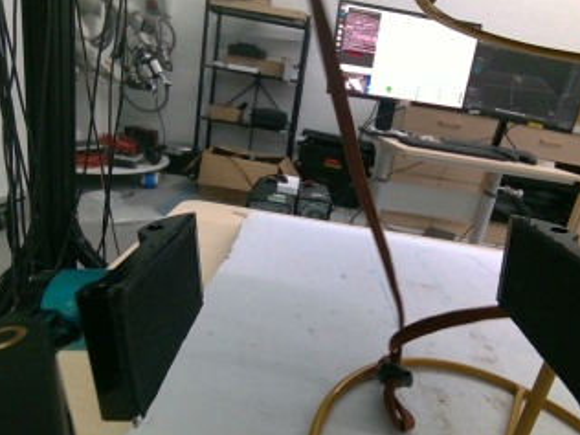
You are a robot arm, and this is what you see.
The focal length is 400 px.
Input: I need the actual distance from the spot at (191,101) to the spot at (527,122), not the on-screen one.
Output: 2477 mm
Input: Point to a white mat, then give the depth in millimeters. (Use "absent" if it's out of view.)
Output: (309,301), 296 mm
